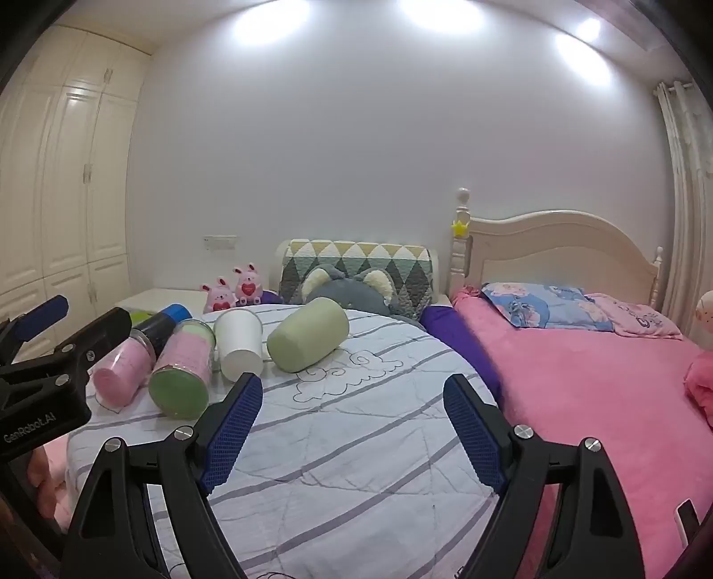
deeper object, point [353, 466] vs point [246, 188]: Point [246, 188]
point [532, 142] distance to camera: 40 in
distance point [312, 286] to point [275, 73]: 48 in
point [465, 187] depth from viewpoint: 46 in
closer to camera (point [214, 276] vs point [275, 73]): Point [275, 73]
